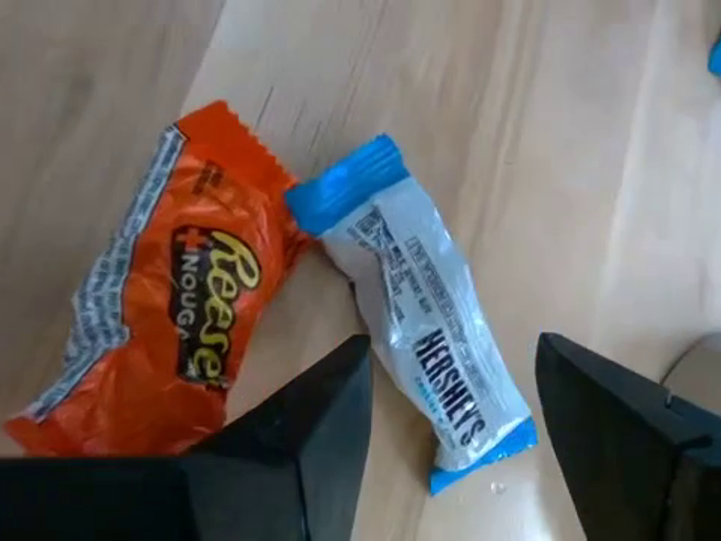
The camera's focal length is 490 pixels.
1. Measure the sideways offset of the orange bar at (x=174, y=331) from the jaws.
left: 0.052m
